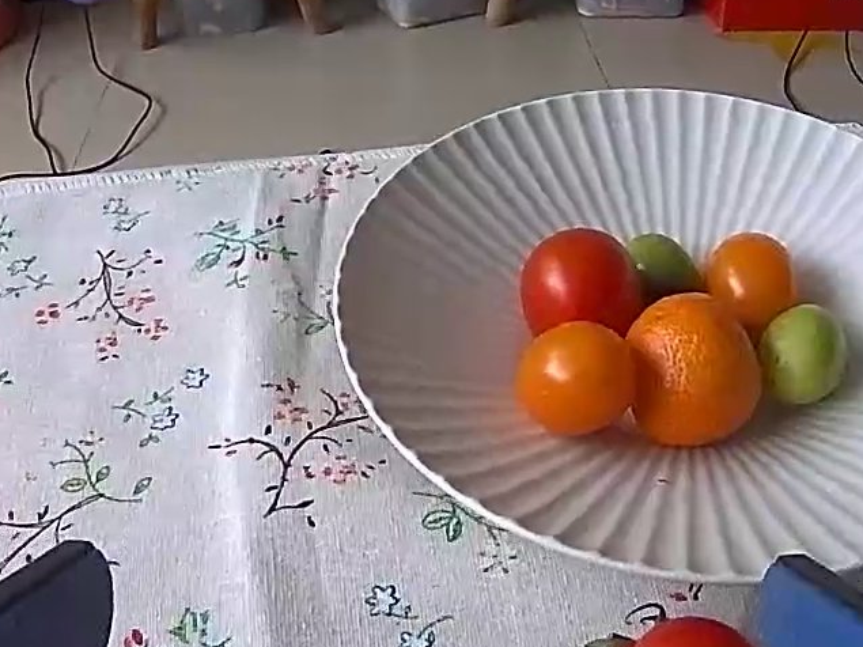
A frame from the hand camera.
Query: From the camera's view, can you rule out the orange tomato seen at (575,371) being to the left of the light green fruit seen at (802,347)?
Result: No.
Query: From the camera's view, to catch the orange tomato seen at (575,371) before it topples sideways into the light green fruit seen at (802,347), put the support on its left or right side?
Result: Right.
